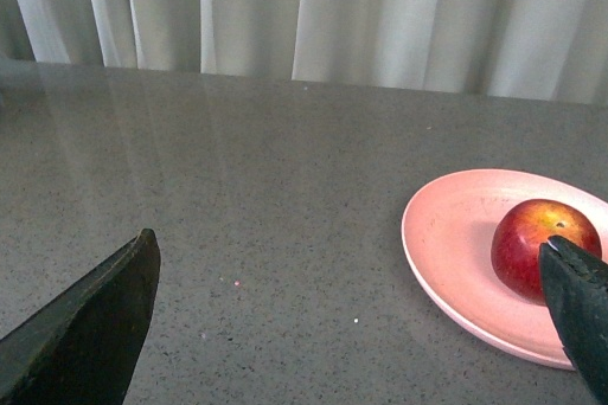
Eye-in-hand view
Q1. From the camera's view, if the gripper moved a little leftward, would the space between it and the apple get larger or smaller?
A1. larger

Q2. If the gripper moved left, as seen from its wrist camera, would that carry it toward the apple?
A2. no

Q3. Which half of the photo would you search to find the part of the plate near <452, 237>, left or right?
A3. right

